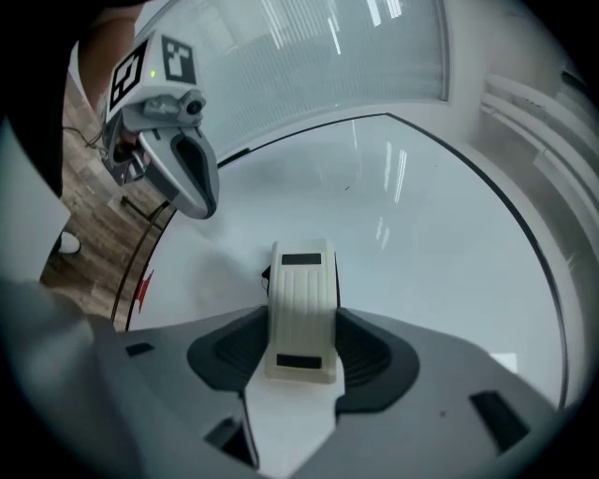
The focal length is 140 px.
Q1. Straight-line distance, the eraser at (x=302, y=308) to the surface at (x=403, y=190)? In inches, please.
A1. 8.2 inches

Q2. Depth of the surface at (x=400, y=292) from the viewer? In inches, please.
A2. 4.4 inches

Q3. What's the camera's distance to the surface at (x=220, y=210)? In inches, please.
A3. 12.1 inches

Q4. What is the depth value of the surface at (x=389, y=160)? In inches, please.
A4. 8.8 inches

